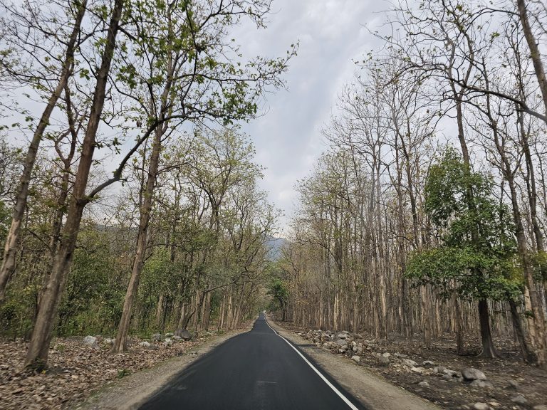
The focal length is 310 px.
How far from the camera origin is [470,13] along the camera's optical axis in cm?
766

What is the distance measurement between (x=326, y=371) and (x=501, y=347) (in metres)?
15.8

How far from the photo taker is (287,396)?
7180 mm

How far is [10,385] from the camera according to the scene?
670 cm

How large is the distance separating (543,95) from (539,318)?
9.55 meters

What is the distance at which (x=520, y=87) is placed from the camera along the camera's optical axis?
1314 cm

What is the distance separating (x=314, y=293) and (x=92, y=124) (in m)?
42.8

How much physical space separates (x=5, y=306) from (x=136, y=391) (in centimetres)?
1169

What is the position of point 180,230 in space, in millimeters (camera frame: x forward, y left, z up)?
(20438, 6076, -1653)

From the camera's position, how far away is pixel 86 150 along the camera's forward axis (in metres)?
9.01

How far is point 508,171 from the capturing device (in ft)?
46.1

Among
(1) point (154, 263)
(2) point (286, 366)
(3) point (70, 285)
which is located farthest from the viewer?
(1) point (154, 263)

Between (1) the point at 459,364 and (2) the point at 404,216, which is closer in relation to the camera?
(1) the point at 459,364

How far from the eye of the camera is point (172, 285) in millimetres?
23922

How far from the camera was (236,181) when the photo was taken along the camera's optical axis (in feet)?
90.5

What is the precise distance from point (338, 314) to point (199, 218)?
18.2 meters

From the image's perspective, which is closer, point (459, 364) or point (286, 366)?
point (286, 366)

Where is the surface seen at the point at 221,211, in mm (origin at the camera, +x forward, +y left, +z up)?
(26578, 4450, -575)

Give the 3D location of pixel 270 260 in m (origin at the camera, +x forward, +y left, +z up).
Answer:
(41.69, 0.43, -7.46)

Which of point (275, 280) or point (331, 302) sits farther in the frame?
point (275, 280)

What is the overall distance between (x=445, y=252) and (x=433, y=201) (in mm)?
2838

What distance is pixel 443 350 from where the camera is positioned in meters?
18.0

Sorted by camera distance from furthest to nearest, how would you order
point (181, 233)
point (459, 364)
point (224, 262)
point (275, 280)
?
point (275, 280), point (224, 262), point (181, 233), point (459, 364)
